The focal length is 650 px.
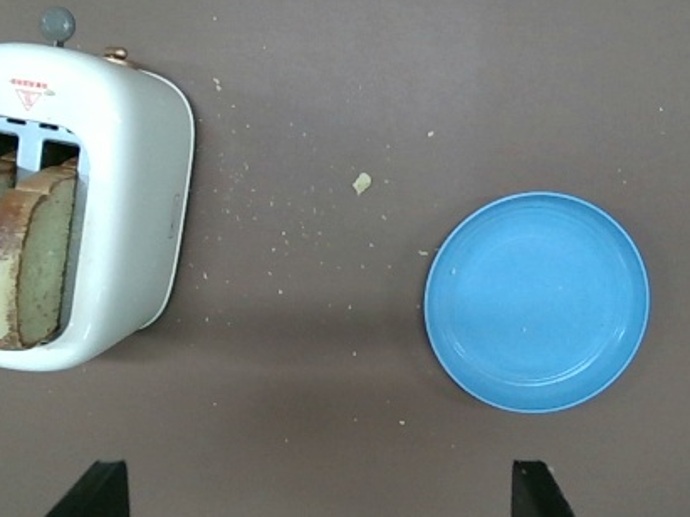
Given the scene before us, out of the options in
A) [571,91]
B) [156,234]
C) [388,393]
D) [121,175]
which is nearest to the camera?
[121,175]

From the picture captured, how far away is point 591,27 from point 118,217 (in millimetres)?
423

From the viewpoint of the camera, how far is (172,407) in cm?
62.3

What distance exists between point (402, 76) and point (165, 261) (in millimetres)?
260

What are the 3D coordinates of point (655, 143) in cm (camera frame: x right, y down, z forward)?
(27.8, -10.3, 56.7)

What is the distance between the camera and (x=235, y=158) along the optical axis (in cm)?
58.4

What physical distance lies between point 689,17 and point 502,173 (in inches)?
8.31

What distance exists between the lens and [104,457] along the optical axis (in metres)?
0.633

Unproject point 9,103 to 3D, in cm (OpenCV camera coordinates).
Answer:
(-21.9, -10.2, 42.5)

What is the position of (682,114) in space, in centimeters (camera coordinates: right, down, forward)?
(30.0, -12.8, 56.2)

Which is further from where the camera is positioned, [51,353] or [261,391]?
[261,391]

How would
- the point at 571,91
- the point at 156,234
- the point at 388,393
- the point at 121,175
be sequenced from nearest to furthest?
the point at 121,175 < the point at 156,234 < the point at 571,91 < the point at 388,393

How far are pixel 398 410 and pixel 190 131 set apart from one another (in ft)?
1.037

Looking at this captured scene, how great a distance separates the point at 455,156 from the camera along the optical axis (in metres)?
0.576

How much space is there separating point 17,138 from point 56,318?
128 millimetres

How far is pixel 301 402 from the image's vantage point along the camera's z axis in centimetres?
61.7

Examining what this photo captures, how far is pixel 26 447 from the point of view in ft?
2.083

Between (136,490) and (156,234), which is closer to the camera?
(156,234)

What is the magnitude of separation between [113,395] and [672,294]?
52.8 centimetres

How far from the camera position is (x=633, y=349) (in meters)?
0.572

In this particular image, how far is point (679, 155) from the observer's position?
568 mm

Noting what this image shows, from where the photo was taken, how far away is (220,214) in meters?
0.592
